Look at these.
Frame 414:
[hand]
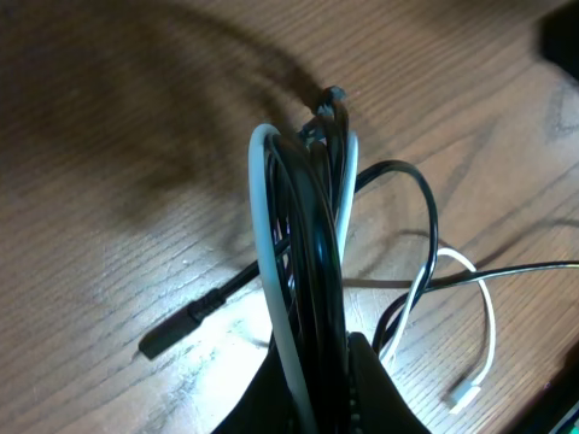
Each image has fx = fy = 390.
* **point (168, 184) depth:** 18.8 centimeters.
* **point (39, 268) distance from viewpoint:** 17.8 centimeters.
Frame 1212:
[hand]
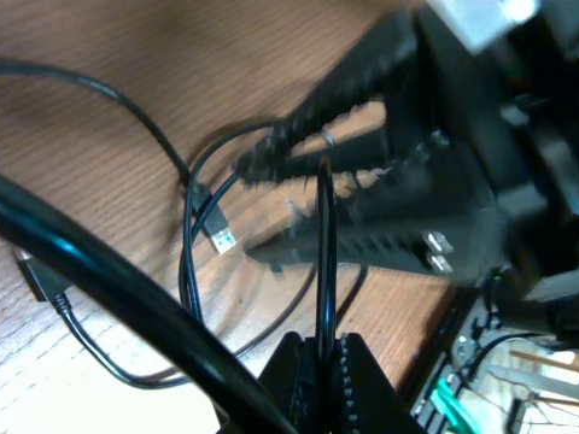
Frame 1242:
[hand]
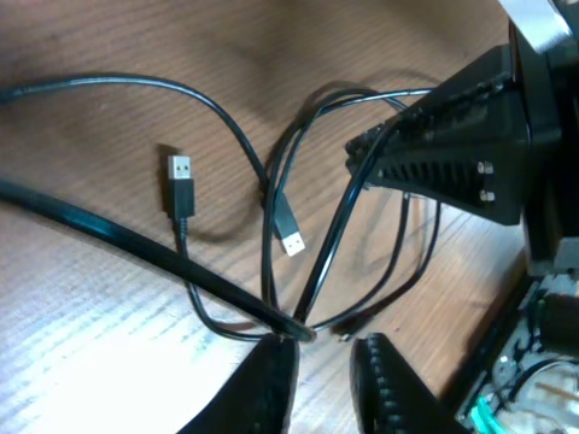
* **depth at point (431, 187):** 17.0 centimeters.
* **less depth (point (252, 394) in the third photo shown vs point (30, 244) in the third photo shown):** Point (252, 394) in the third photo shown.
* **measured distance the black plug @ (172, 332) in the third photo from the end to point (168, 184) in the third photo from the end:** 7.2 centimeters.
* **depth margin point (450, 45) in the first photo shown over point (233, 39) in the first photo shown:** 3.3 centimeters.
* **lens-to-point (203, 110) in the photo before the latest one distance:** 24.7 centimeters.
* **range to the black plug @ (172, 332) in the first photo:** 19.7 centimeters.
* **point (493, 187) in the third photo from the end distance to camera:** 24.2 centimeters.
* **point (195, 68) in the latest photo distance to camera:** 23.0 centimeters.
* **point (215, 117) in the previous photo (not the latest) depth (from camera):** 25.2 centimeters.
